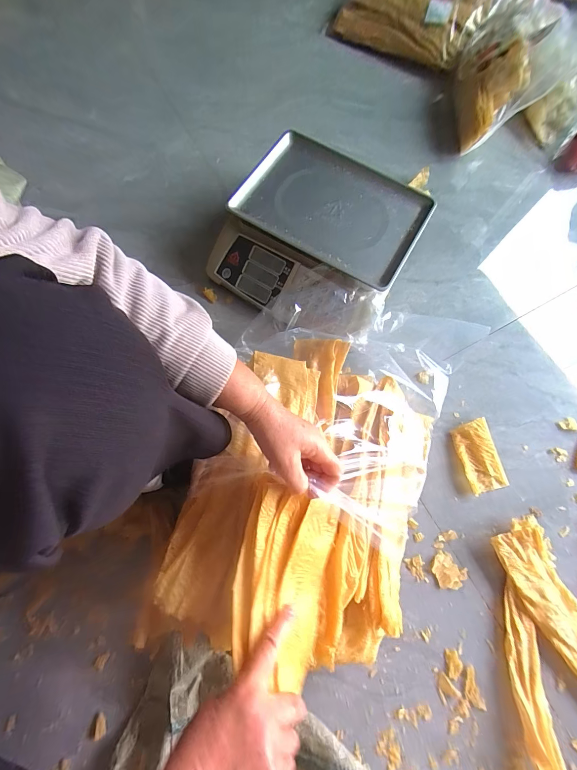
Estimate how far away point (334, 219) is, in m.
0.59
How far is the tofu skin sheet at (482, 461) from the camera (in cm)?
59.2
